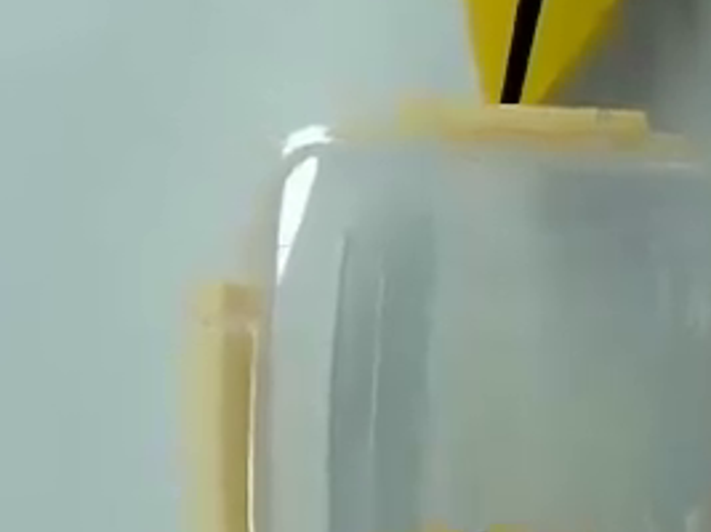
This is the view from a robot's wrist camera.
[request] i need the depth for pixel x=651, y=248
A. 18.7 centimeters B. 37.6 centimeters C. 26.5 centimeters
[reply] A
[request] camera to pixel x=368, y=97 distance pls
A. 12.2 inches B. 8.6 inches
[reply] B
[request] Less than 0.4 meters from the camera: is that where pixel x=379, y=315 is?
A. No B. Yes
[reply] B
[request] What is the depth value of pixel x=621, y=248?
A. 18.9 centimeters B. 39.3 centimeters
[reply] A
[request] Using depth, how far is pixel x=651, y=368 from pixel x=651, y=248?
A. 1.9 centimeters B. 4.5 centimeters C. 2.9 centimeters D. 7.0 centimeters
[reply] B
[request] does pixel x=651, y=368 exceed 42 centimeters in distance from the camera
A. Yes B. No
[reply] B
